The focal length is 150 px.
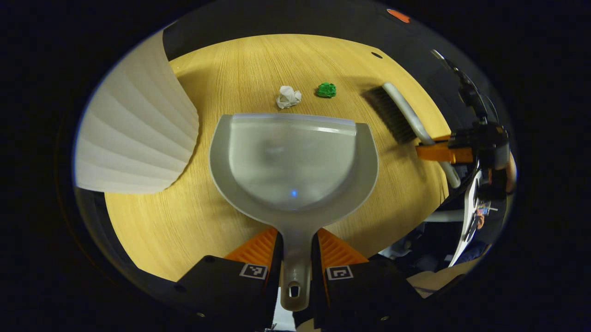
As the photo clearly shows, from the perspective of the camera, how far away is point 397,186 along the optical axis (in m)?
0.226

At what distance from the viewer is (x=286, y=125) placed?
6.74 inches

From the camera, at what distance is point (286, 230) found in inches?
4.94

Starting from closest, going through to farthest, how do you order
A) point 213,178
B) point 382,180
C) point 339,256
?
point 339,256
point 213,178
point 382,180

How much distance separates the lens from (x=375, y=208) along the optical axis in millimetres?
208

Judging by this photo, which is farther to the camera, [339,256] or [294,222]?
[294,222]

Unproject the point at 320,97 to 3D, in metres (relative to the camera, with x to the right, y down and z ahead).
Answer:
(0.047, -0.148, 0.242)

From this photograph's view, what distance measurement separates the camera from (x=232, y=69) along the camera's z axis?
0.762ft

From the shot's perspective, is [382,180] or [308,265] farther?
[382,180]

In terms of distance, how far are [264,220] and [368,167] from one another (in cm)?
12.8

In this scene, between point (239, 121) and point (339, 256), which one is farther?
point (239, 121)

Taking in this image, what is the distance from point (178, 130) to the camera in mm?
128

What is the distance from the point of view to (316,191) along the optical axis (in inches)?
6.55

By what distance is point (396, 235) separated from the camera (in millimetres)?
204

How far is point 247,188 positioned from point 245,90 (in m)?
0.199

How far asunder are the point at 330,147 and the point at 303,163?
0.040 metres

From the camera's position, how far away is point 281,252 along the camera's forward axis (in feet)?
0.330

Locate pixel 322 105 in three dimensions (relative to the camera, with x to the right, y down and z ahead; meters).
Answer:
(0.048, -0.125, 0.237)

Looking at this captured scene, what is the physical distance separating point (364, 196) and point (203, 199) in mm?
199

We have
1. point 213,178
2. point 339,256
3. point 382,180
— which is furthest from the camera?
point 382,180

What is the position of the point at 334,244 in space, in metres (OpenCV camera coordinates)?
(0.033, 0.072, 0.105)

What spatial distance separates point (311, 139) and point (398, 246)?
153.4 cm

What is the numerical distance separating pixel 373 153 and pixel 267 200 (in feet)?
0.443
